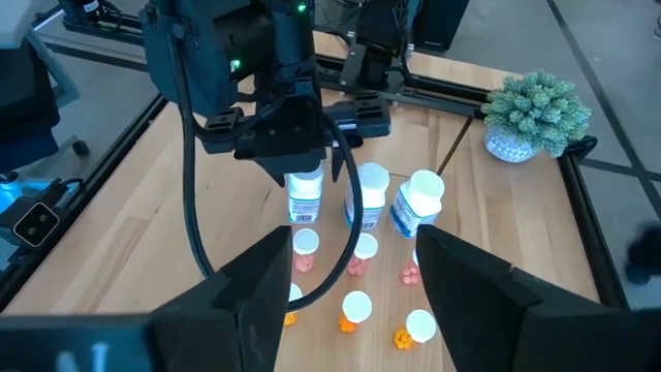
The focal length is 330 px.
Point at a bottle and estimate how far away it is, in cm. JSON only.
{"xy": [416, 207], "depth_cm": 37.9}
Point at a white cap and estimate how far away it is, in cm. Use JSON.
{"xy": [420, 323], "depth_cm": 30.2}
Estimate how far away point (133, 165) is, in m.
0.506
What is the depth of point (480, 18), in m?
2.936
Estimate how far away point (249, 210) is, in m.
0.480
